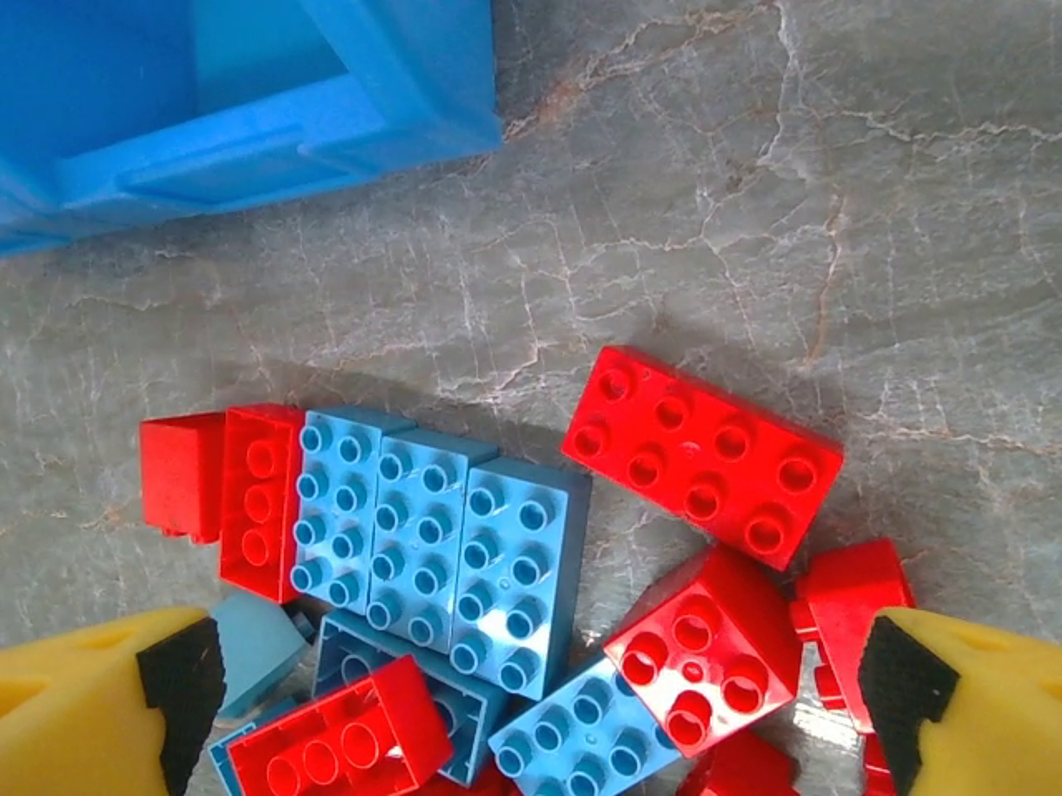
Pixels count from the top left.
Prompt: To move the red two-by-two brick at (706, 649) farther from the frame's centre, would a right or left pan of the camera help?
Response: left

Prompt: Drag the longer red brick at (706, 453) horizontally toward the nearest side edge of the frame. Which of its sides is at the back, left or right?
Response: left

